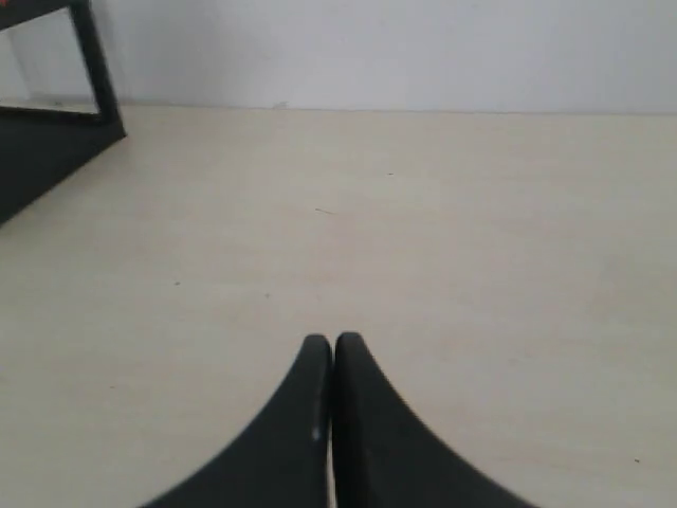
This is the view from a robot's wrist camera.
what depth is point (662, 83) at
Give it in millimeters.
roughly 592 millimeters

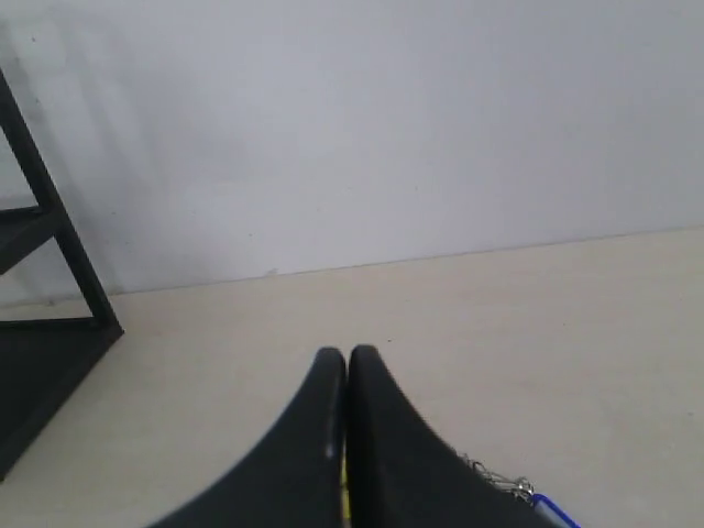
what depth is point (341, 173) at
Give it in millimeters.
roughly 658 millimeters

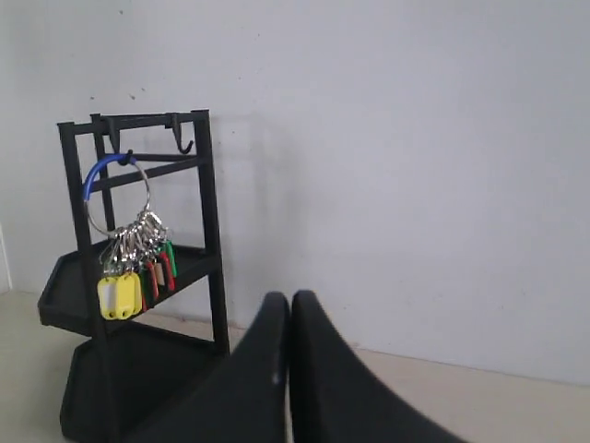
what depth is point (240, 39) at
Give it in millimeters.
roughly 679 millimeters

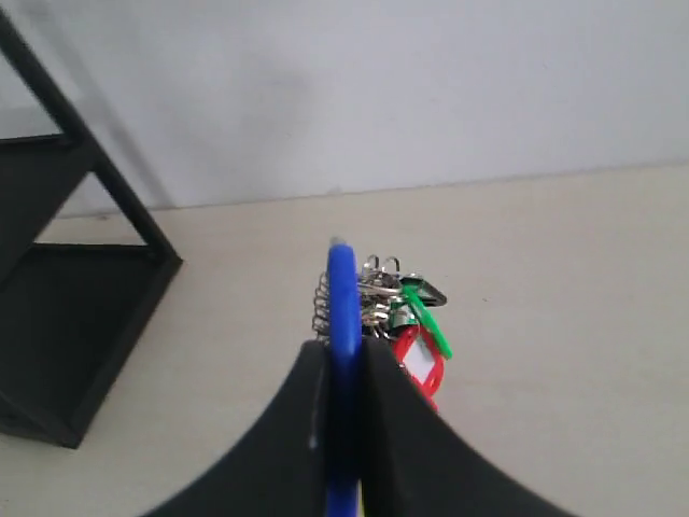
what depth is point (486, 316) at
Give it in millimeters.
roughly 478 millimeters

